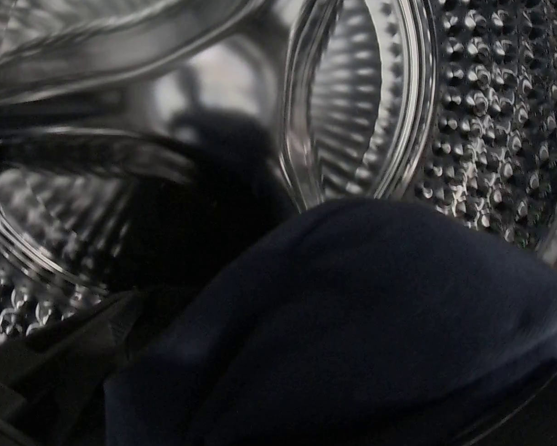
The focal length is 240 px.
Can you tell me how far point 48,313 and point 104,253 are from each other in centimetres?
8.9

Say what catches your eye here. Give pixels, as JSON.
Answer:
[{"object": "steel drum", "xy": [169, 7]}]

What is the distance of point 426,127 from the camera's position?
0.844ft

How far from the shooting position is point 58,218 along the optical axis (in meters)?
0.160

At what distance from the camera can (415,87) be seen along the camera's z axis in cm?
24.2

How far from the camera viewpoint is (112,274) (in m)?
0.207

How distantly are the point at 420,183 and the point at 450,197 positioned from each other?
4.4cm

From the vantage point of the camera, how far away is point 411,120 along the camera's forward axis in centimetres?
26.4

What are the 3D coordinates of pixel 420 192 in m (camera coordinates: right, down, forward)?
(0.179, -0.031, 0.277)

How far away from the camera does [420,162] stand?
274 mm

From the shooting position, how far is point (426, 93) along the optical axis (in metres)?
0.239

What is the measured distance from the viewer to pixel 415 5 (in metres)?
0.176

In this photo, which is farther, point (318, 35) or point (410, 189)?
point (410, 189)

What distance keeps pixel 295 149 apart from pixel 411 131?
0.635 ft

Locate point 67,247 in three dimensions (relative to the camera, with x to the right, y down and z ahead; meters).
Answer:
(-0.201, 0.035, 0.178)

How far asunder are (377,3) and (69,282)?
43.2 cm
